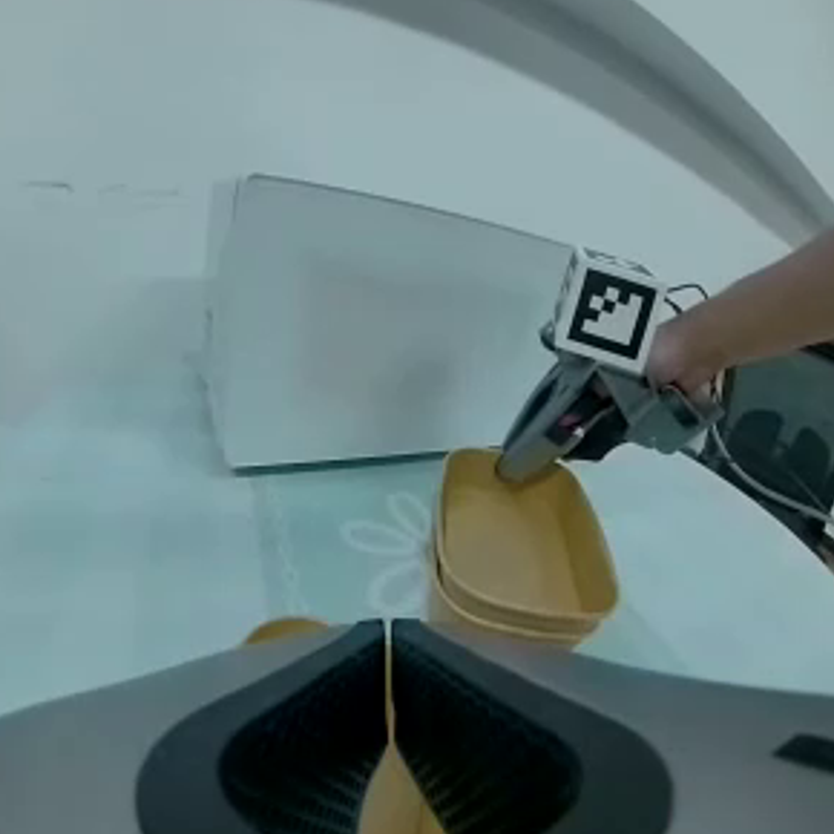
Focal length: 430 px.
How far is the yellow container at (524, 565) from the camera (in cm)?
33.0
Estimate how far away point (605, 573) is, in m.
0.269
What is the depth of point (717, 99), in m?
0.717
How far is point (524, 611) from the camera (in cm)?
23.4
